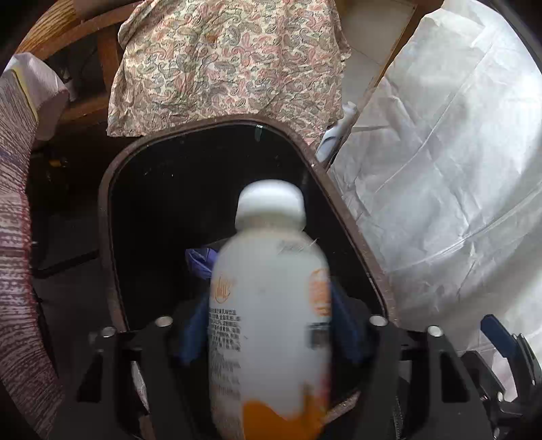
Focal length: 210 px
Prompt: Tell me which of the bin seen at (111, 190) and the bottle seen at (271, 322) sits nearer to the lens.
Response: bottle

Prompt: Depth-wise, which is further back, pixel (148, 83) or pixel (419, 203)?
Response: pixel (148, 83)

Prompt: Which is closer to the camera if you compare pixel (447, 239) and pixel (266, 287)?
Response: pixel (266, 287)

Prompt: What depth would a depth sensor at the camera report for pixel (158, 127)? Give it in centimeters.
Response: 40.9

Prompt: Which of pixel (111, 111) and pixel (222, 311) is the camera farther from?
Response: pixel (111, 111)

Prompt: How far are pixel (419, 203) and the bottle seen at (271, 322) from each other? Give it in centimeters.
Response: 30.5

